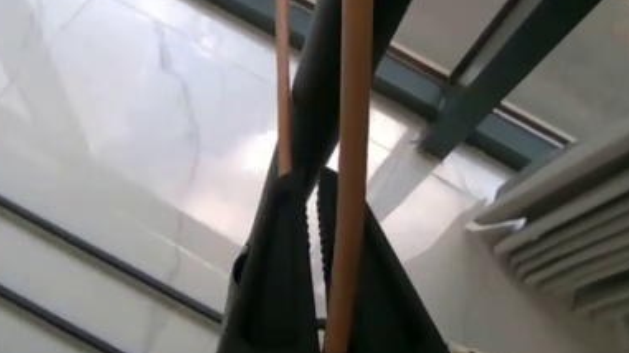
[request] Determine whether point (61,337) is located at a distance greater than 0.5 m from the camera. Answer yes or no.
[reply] yes
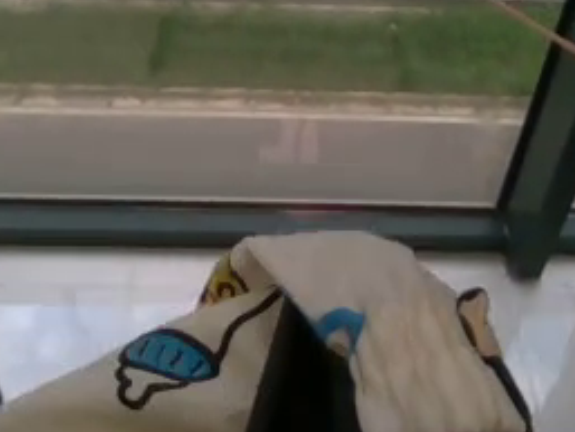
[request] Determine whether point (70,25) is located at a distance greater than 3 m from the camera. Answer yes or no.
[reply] no
